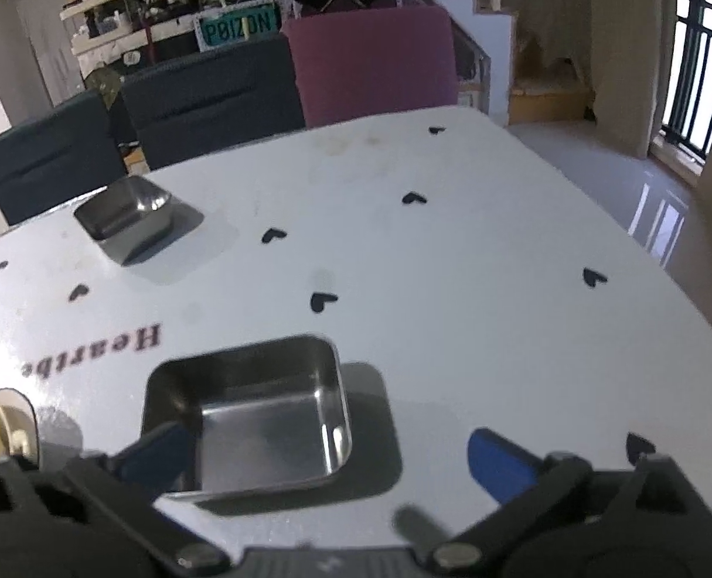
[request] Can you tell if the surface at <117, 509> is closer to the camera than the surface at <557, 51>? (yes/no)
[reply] yes
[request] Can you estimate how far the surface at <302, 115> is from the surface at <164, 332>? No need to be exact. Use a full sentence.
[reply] The Euclidean distance from the surface at <164, 332> to the surface at <302, 115> measures 0.8 m.
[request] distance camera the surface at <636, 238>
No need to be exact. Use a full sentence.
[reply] Relative to the camera, the surface at <636, 238> sits at a depth of 1.6 m.
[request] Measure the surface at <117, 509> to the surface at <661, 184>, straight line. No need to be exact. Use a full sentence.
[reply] The Euclidean distance from the surface at <117, 509> to the surface at <661, 184> measures 2.6 m.
